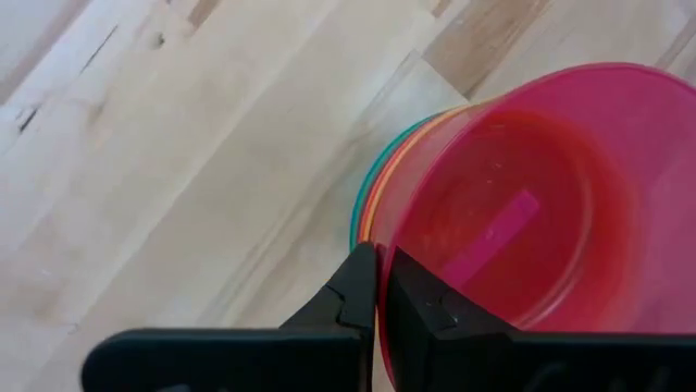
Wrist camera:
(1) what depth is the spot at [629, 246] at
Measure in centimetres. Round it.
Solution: It's 14 cm away.
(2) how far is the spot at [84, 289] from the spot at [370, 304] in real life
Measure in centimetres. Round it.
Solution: Looks like 18 cm.
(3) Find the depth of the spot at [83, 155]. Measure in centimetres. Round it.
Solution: The depth is 17 cm.
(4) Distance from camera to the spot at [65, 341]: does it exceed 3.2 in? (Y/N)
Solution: Y
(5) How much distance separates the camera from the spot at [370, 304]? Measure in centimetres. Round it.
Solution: 7 cm from the camera.
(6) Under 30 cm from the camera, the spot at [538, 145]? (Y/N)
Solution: Y
